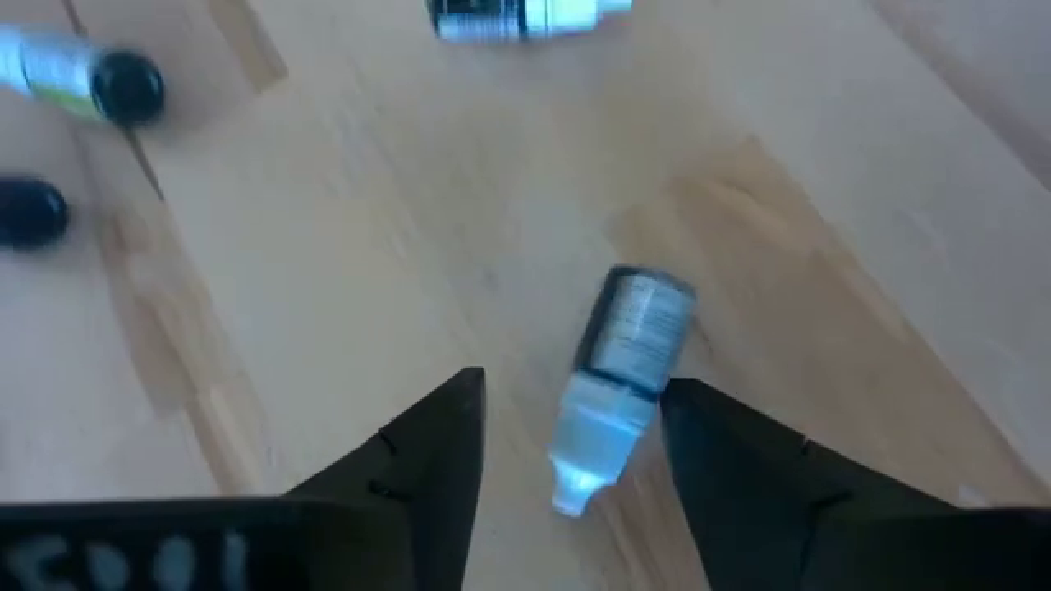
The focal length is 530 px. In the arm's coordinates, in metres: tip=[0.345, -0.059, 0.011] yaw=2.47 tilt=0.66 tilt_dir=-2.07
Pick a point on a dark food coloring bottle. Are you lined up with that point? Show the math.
Dark food coloring bottle: at (104, 82)
Spot straight below the gripper: (578, 393)
Error right in the image ≈ -0.112 m
Error up in the image ≈ 0.073 m
Image right, in the arm's axes = (cos(yaw), sin(yaw)) = (cos(2.47), sin(2.47)) = (-0.783, 0.622)
Image up, in the arm's axes = (-sin(yaw), cos(yaw)) = (-0.622, -0.783)
Move = error right × image right + error up × image up = -0.112 × (-0.783, 0.622) + 0.073 × (-0.622, -0.783) = (0.042, -0.127) m
New position = tip + move = (0.345, -0.059) + (0.042, -0.127) = (0.387, -0.186) m
Distance to move = √(0.042² + (-0.127)²) = 0.134 m
Lined up (within 0.02 m)? 0.134 ≥ 0.02, so no
